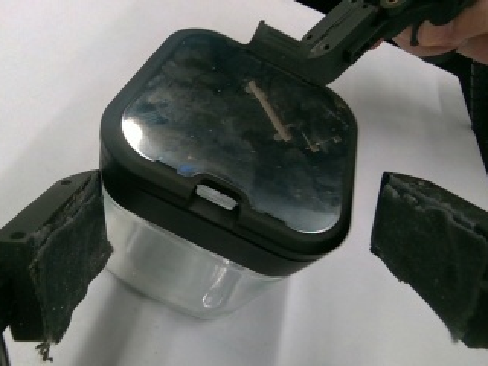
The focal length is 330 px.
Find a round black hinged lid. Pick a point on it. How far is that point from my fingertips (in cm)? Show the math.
Where the fingertips would meet: at (235, 202), depth ≈ 11.2 cm
Round black hinged lid: at (229, 136), depth ≈ 9.6 cm
Ahead = object depth − fingertip depth = 9.6 − 11.2 = -1.6 cm
Right of the fingertips ≈ -0.3 cm
Down from the fingertips ≈ -2.0 cm
Total distance = √(ahead² + right² + down²) = √((-1.6)² + (-0.3)² + (-2.0)²) = 2.6 cm
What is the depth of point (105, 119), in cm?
9.0
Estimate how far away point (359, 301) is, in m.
0.174
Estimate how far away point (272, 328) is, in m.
0.153
